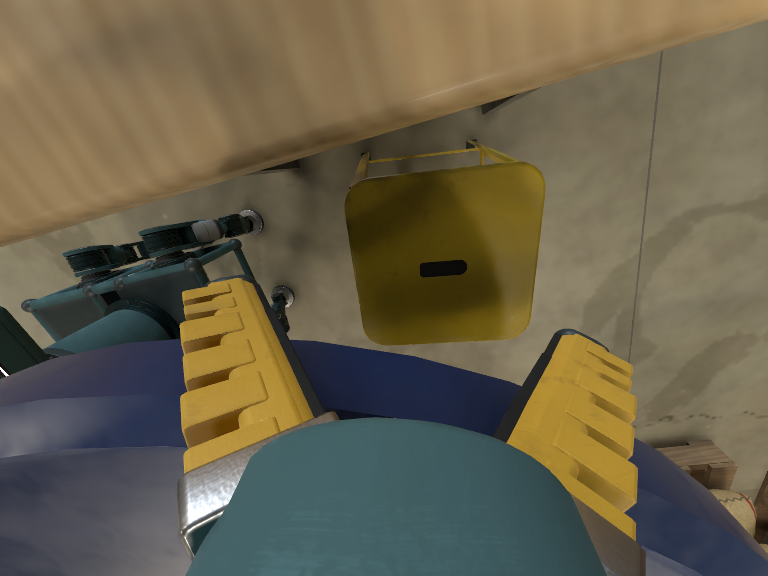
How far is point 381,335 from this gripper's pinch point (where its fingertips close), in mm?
369

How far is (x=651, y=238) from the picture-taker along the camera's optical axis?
1.011m

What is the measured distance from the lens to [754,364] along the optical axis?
1193mm

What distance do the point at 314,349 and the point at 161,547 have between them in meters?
0.159

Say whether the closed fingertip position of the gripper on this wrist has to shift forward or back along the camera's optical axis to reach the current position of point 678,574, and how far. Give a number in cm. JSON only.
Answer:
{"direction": "forward", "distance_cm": 1.9}

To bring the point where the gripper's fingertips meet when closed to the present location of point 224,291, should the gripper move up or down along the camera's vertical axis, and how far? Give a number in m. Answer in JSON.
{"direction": "up", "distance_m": 0.017}

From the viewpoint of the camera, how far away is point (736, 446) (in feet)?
4.546

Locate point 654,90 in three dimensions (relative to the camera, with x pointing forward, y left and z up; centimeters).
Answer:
(83.8, -79.9, 58.4)

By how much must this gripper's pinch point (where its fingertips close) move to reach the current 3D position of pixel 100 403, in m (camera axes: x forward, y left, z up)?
(-0.015, 0.109, -0.023)

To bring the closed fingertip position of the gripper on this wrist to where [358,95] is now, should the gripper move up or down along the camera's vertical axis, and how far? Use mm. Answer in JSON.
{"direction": "up", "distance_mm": 95}

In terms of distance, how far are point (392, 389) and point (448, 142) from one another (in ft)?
3.251

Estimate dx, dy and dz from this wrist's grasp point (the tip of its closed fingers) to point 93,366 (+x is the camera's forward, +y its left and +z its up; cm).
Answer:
(0.3, 13.0, -1.5)

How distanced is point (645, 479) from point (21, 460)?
26.3cm

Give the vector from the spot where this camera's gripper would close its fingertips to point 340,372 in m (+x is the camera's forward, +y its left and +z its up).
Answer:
(-0.005, 0.025, -0.015)

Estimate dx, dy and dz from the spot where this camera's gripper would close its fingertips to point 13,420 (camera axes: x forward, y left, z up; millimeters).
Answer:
(-10, 147, -32)

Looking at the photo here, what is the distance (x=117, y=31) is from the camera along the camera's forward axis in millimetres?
110

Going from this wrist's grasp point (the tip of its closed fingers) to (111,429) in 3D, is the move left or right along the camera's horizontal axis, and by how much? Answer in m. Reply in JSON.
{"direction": "left", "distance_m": 0.106}

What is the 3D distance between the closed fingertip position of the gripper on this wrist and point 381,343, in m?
0.379

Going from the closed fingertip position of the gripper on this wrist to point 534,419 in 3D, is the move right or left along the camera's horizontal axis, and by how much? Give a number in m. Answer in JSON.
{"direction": "right", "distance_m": 0.029}

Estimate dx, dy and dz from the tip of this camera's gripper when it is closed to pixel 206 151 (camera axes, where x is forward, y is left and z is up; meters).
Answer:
(0.009, 0.086, 0.079)
